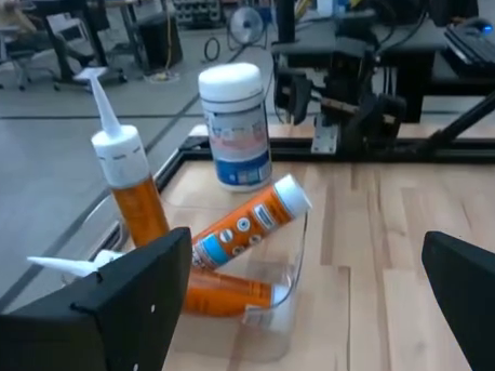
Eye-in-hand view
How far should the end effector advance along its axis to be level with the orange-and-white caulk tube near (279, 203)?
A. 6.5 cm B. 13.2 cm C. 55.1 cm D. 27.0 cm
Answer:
D
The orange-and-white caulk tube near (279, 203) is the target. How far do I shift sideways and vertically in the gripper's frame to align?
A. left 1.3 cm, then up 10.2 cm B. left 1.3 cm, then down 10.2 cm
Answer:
B
